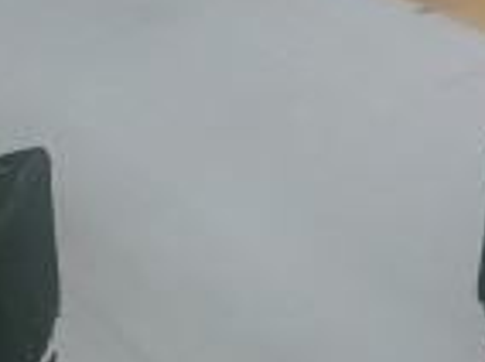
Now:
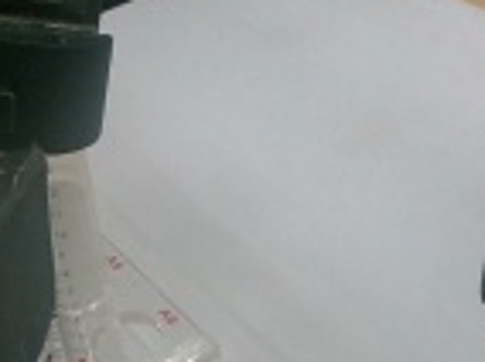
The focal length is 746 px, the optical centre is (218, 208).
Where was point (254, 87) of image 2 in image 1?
[131, 69]
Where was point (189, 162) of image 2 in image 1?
[59, 152]
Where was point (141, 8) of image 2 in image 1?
out of view
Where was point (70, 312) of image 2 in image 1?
out of view
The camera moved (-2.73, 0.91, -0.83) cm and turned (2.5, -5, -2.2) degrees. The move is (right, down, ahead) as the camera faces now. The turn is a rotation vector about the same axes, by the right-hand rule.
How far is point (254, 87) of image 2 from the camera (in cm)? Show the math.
Match in image 1: (131, 69)
Lens distortion: small
With the camera's turn undone = (131, 69) rotated by (-2.5, 5, 2.2) degrees = (202, 101)
Parallax in x = 202 − 254 = -52 px
Pixels from centre = 202 − 218 = -16 px
Depth = (focal length × move right − pixels from centre × move ahead) ÷ parallax = (746 × (-2.73) − (-16) × (-0.83)) ÷ (-52) = (-2036.58 − 13.28) ÷ (-52) = -2049.86 ÷ (-52) = 39.4 cm
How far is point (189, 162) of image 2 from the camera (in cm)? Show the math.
Match in image 1: (59, 152)
Lens distortion: small
With the camera's turn undone = (59, 152) rotated by (-2.5, 5, 2.2) degrees = (128, 181)
Parallax in x = 128 − 189 = -61 px
Pixels from centre = 128 − 218 = -90 px
Depth = (focal length × move right − pixels from centre × move ahead) ÷ parallax = (746 × (-2.73) − (-90) × (-0.83)) ÷ (-61) = (-2036.58 − 74.7) ÷ (-61) = -2111.28 ÷ (-61) = 34.6 cm
